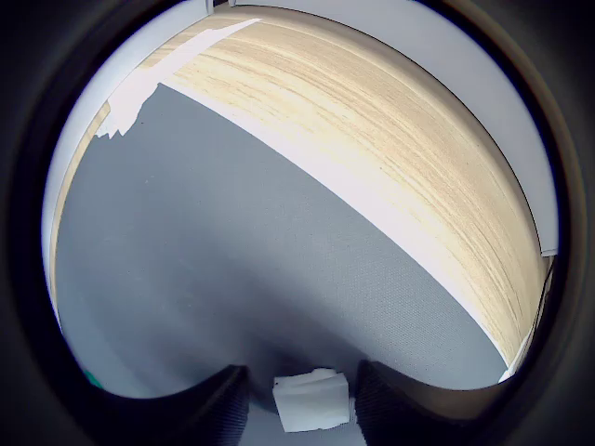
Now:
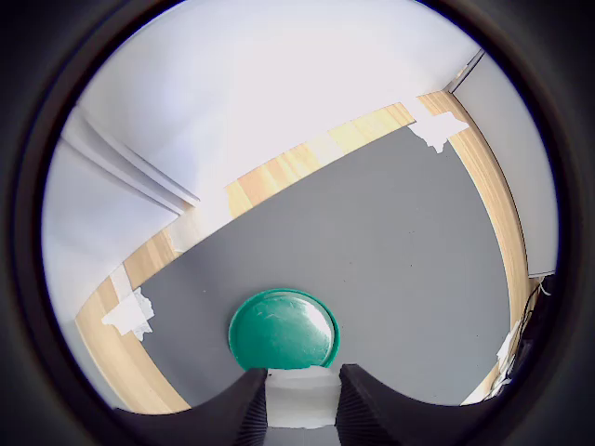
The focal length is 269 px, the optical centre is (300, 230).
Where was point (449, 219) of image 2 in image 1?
[140, 283]
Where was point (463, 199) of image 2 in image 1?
[178, 200]
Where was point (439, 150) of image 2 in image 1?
[130, 127]
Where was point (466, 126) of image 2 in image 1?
[248, 25]
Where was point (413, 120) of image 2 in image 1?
[109, 113]
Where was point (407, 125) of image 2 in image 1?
[97, 132]
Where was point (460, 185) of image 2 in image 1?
[170, 165]
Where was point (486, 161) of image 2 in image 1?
[317, 46]
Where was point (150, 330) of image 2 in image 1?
out of view
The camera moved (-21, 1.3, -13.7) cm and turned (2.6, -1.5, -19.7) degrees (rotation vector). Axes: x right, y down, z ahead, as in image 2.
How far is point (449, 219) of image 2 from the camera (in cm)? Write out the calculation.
In image 1: (140, 283)
Lens distortion: too large to triangulate
Depth by eye ~ 21.7 cm
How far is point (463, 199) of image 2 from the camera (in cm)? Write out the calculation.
In image 1: (178, 200)
Lens distortion: too large to triangulate
Depth by eye ~ 22.2 cm
